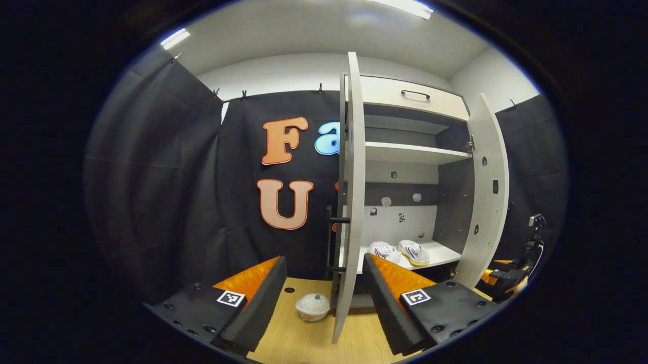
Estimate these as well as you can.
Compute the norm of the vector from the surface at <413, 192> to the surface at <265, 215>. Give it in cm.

79.2

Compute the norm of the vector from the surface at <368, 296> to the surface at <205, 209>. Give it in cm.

91.5

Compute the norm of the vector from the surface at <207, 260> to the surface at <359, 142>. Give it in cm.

95.8

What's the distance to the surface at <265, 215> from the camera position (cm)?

84.3

